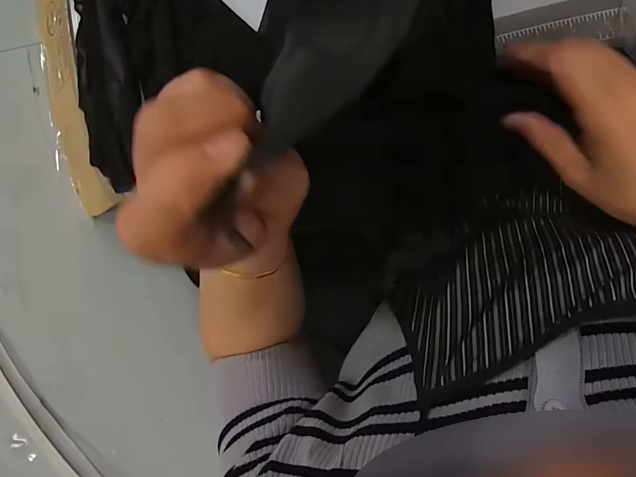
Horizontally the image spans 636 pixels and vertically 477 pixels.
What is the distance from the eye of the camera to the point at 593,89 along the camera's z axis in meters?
0.169

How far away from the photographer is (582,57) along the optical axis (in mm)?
174

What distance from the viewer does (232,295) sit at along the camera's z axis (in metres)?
0.301

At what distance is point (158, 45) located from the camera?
0.382m

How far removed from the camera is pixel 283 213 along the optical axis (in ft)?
0.555

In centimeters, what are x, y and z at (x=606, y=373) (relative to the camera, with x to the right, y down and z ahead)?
(13.5, 7.2, 15.5)

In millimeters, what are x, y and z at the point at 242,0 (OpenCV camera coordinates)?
(-82, -212, 327)

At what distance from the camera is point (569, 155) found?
0.677ft

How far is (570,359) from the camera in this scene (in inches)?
6.57

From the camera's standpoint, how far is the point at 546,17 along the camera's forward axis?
21.0cm

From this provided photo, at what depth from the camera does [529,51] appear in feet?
0.639
